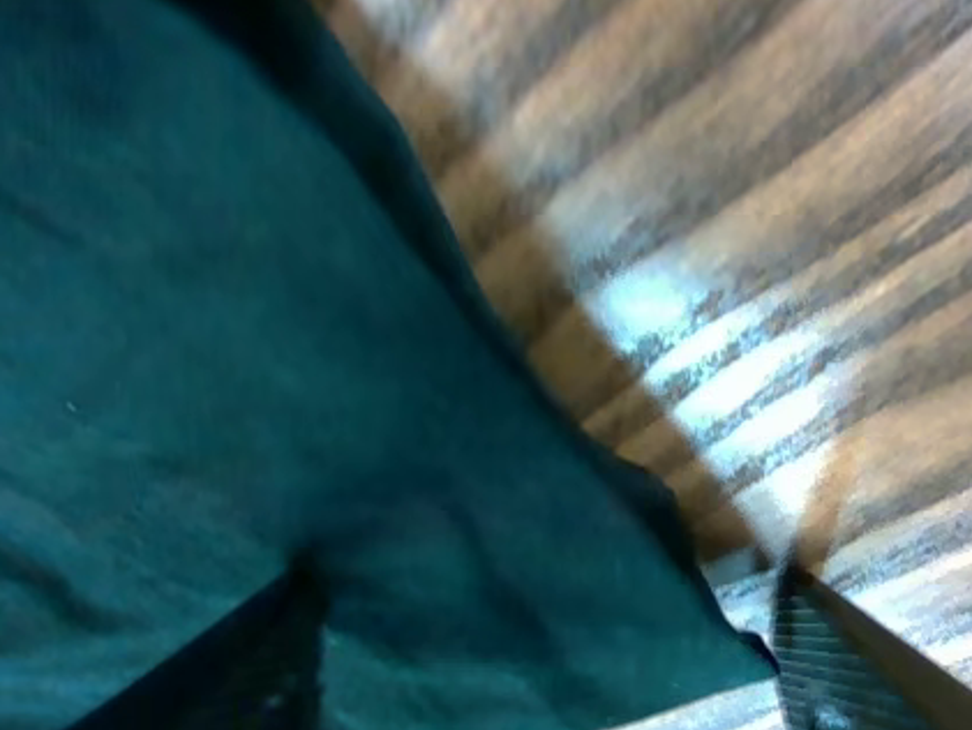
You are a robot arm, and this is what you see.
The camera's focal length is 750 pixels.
<question>Tell me whether the hand should shift up or down, as the wrist camera sees it, to point at the dark cloth at pixel 183,384.</question>
<answer>up</answer>
<question>Checking alignment with the dark cloth at pixel 183,384: does the arm go left or right?</question>
<answer>left</answer>
<question>What depth would a depth sensor at the camera report for the dark cloth at pixel 183,384? Roughly is fine.</question>
<answer>8cm</answer>
